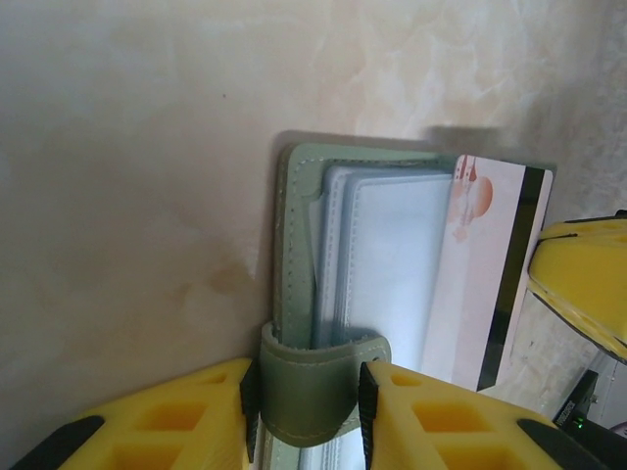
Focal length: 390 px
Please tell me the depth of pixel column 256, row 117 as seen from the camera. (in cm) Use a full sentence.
The distance between the lens and pixel column 256, row 117 is 7.8cm.
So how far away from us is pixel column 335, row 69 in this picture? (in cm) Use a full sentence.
The distance between the lens and pixel column 335, row 69 is 8.9cm.
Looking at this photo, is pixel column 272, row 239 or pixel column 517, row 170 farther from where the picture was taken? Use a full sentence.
Out of pixel column 272, row 239 and pixel column 517, row 170, the one further from the camera is pixel column 517, row 170.
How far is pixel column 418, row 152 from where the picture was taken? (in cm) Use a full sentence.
The distance from the camera to pixel column 418, row 152 is 11.7cm.
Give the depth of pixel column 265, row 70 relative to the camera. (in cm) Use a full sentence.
From the look of it, pixel column 265, row 70 is 7.7cm from the camera.
